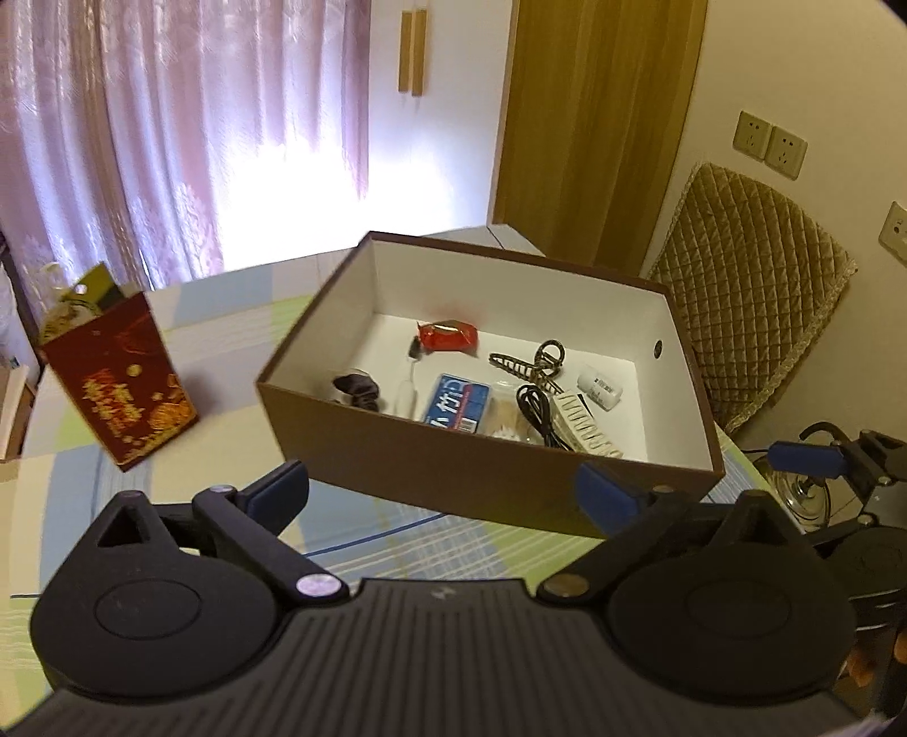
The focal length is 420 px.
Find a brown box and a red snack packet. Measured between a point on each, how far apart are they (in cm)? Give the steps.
Brown box: pixel (395, 282), depth ≈ 48.8 cm
Red snack packet: pixel (452, 334), depth ≈ 46.8 cm
Offset across the image ≈ 9.1 cm
Depth offset = 48.8 − 46.8 = 2.0 cm
Straight-line distance = √(offset across the image² + depth offset²) = √(9.1² + 2.0²) = 9.3 cm
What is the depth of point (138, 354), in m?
0.284
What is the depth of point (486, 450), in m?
0.265
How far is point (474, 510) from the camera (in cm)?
32.8
